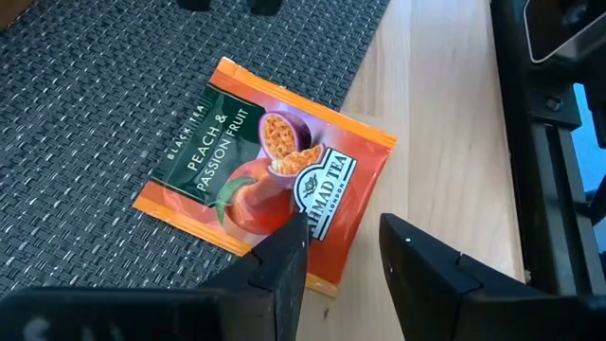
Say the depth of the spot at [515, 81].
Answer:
Approximately 6.4 inches.
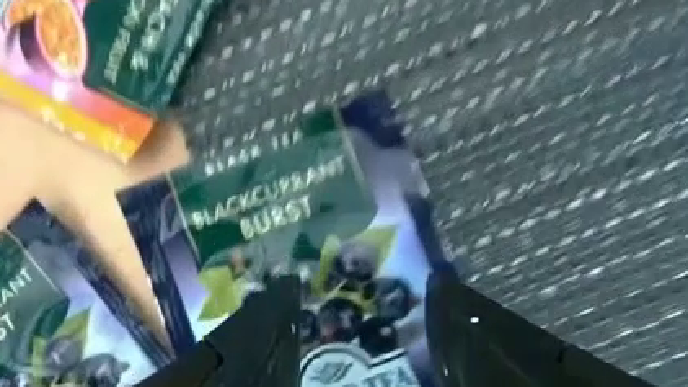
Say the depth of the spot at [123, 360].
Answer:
Approximately 4.5 inches.
